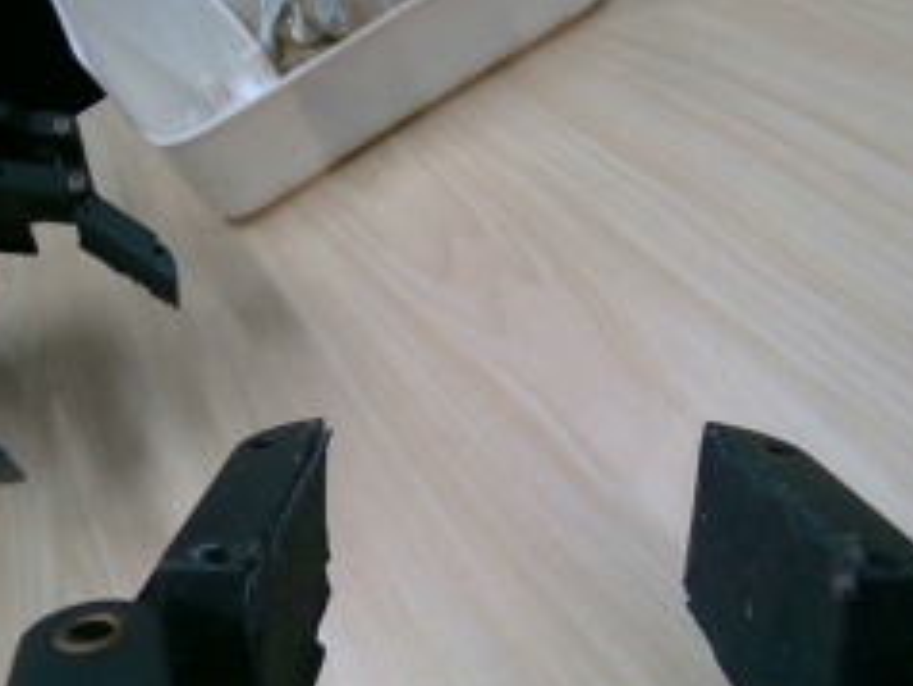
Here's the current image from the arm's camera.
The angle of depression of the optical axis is 42°.
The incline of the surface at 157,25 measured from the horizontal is 89°.
